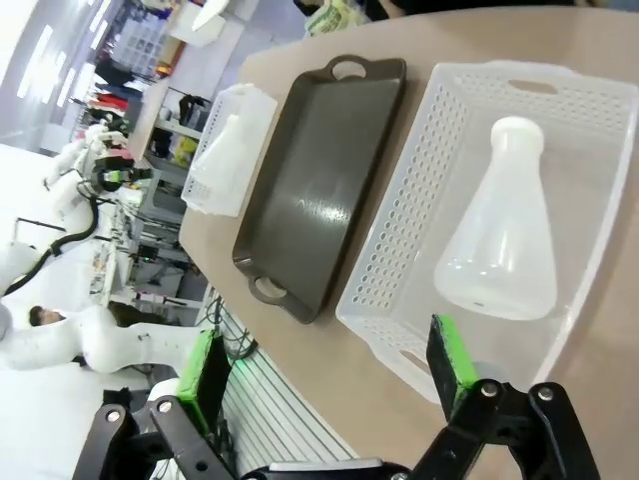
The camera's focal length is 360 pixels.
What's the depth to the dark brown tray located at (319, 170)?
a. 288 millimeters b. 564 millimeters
b

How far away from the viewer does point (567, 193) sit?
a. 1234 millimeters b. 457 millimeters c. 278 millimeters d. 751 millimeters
c

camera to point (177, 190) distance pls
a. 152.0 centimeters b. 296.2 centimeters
b

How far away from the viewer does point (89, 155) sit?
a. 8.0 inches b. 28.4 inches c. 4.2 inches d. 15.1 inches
b

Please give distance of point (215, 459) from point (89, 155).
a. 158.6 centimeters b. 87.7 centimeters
b

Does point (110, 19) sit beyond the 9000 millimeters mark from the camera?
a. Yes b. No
b

